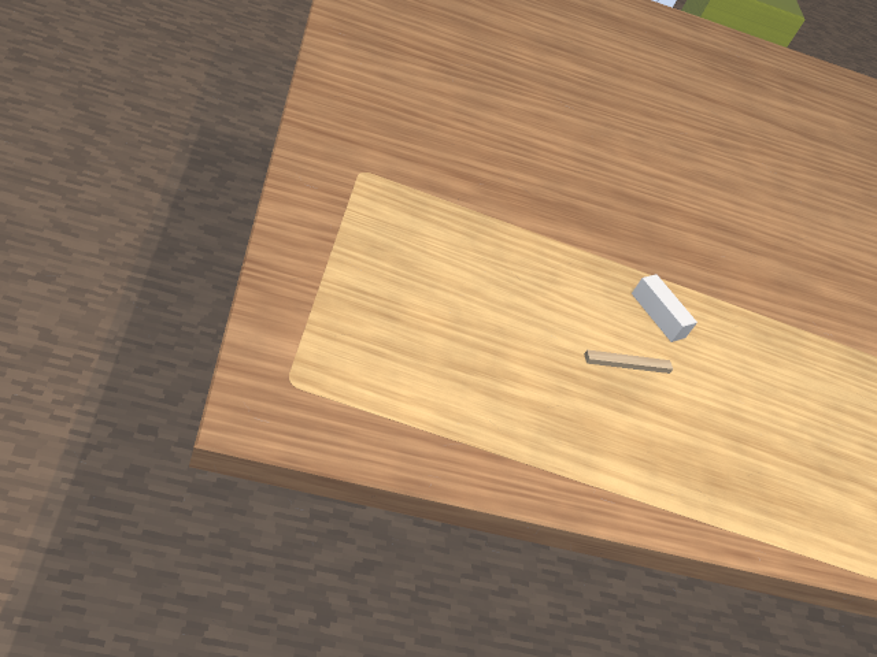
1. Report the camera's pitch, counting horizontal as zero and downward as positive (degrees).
44
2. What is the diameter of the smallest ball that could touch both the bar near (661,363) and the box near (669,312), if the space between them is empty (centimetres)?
3.3
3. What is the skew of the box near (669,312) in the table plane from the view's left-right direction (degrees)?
59
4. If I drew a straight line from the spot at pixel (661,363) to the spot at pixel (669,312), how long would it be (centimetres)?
5.9
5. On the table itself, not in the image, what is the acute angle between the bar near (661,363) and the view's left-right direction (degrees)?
8
